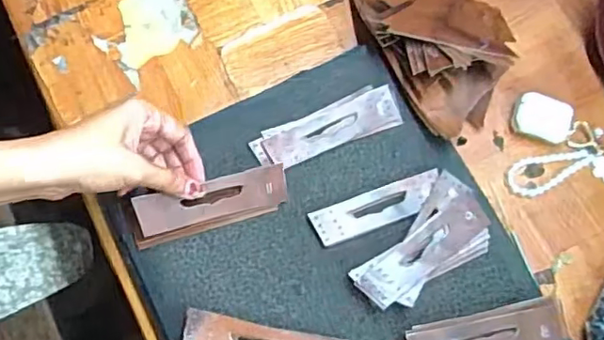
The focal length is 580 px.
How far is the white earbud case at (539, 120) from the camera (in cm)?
54.0
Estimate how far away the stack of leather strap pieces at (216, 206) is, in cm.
48.1
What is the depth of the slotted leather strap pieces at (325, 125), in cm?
51.1
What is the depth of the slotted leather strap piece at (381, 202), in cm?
48.7
